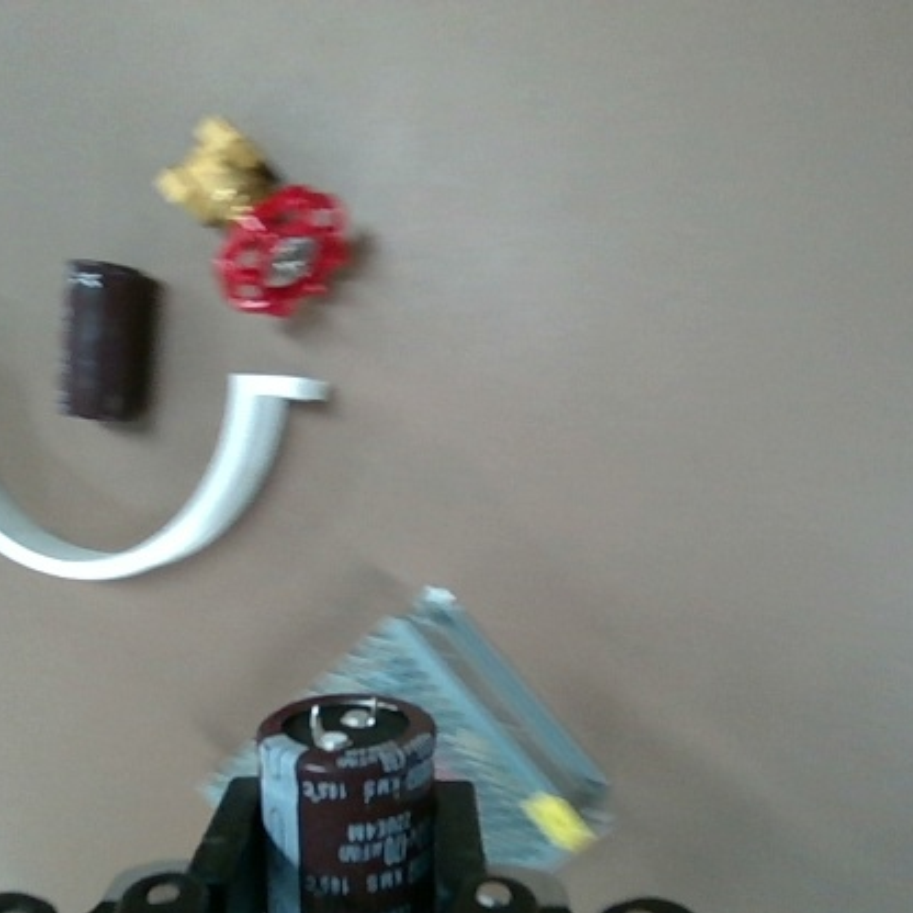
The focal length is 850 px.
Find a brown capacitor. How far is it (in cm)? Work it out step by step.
Location: (110, 297)
Edges: (104, 420), (114, 265)
Apparent size = sqrt((114 - 104)^2 + (420 - 265)^2) = 155 px
Real size: about 6.0 cm
Depth = focal length * real size / apparent size = 850 * 6.0 / 155 = 32.9 cm
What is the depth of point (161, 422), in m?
0.35
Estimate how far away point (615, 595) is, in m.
0.31
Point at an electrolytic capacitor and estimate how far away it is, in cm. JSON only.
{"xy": [343, 758], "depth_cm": 13.1}
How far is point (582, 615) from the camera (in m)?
0.32
